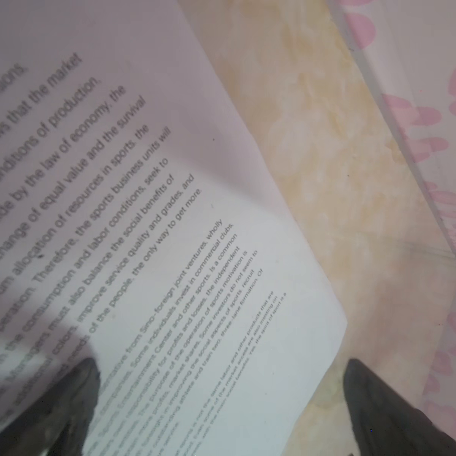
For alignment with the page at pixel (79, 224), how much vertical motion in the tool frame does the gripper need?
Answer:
Around 5.1 cm up, I think.
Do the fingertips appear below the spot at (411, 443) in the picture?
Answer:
No.
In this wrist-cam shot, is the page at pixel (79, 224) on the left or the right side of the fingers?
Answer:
Should be left.
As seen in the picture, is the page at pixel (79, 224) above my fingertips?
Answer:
Yes.
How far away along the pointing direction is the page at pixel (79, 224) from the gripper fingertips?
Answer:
Something like 1.5 cm.
